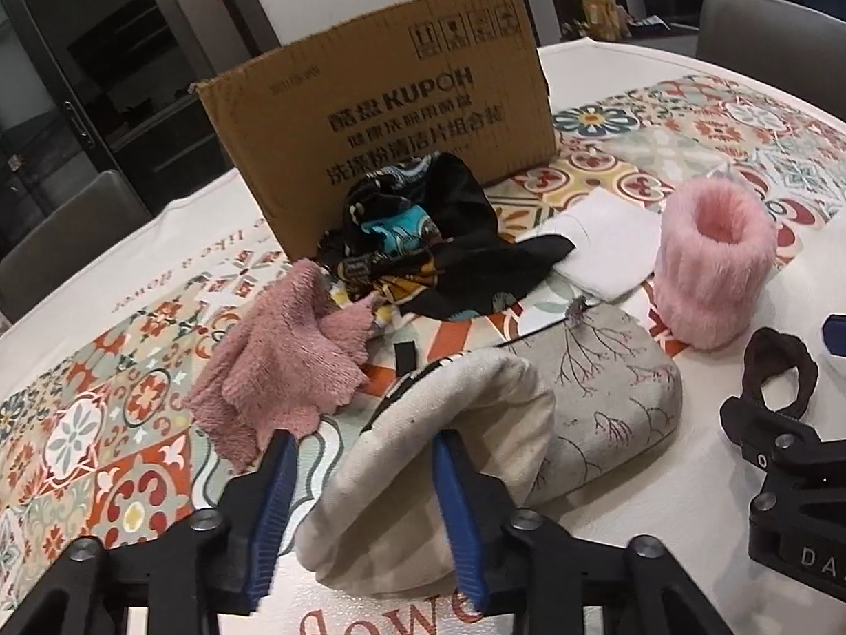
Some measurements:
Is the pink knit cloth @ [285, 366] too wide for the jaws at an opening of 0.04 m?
Yes

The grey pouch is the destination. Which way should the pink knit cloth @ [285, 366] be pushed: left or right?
Right

